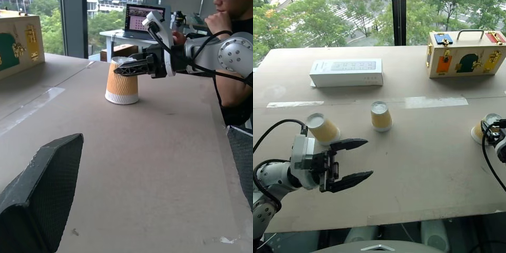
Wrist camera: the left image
**Question:** does the point at 130,57 sit further than 20 centimeters away from the lens
**Answer:** yes

**Question:** From this vantage point, how far off is the point at 148,127?
**Answer:** Looks like 37.0 centimeters.

**Question:** Quick sanity check: the point at 6,116 more than 20 centimeters out from the camera?
**Answer:** yes

